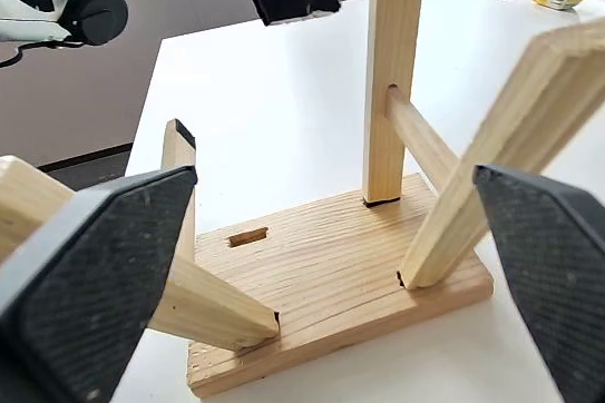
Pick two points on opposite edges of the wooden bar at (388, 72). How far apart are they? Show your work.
Actual span ~ 3.2 cm
Edges: (367, 71), (411, 74)
Span in pixels = sqrt((411 - 367)**2 + (74 - 71)**2) = 44 px
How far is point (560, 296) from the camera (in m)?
0.06
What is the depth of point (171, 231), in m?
0.09
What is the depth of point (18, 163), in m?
0.10
